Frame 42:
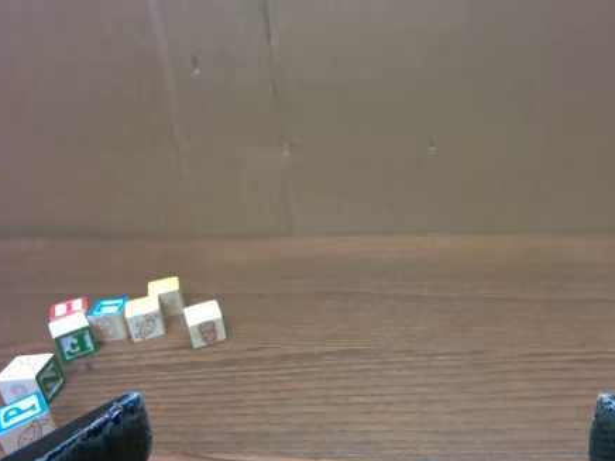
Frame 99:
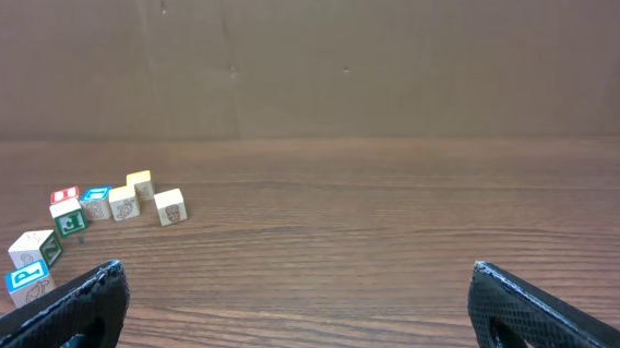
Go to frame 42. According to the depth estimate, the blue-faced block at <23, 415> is 31.5 centimeters from the camera.
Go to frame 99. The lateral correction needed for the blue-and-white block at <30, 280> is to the left.
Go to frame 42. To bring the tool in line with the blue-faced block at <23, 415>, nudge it left.
